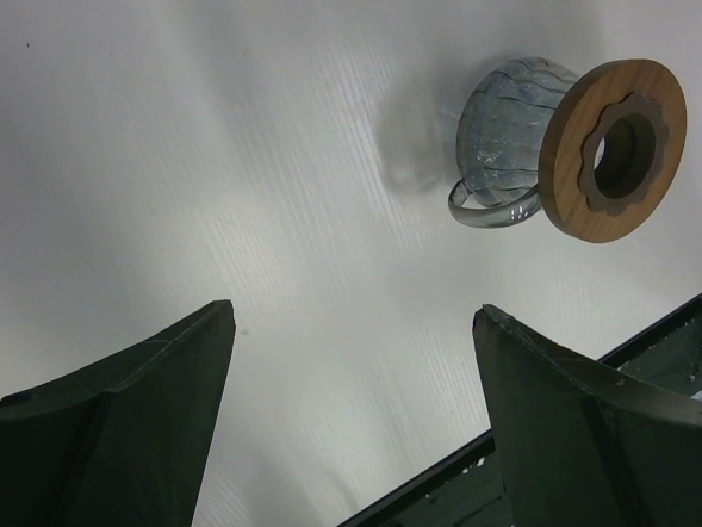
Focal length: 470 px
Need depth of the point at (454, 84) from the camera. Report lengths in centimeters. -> 31.6
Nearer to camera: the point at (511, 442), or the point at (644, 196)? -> point at (511, 442)
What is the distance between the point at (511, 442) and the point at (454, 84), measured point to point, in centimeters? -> 26.4
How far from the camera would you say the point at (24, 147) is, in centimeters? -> 23.5
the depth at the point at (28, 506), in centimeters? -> 6.1
